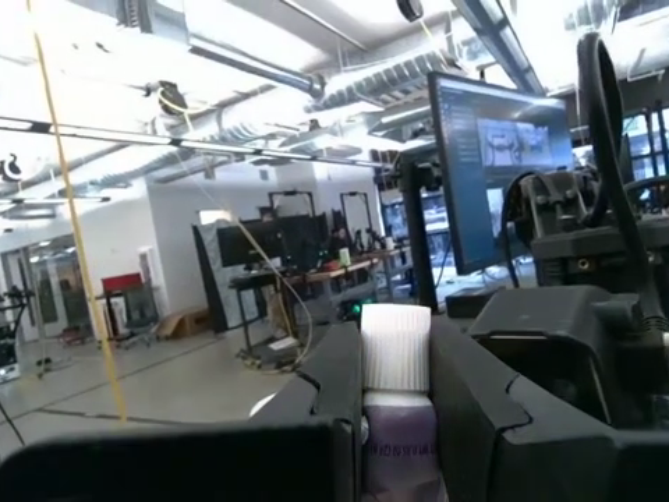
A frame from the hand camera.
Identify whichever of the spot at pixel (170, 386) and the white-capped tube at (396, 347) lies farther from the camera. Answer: The spot at pixel (170, 386).
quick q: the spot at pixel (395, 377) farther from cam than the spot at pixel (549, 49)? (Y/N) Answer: N.
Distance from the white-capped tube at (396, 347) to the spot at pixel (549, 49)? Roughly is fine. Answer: 18 ft.
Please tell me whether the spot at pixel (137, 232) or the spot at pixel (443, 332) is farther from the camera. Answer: The spot at pixel (137, 232).
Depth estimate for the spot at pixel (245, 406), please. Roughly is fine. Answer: 12 ft.
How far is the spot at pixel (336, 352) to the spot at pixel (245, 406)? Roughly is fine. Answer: 13 ft.
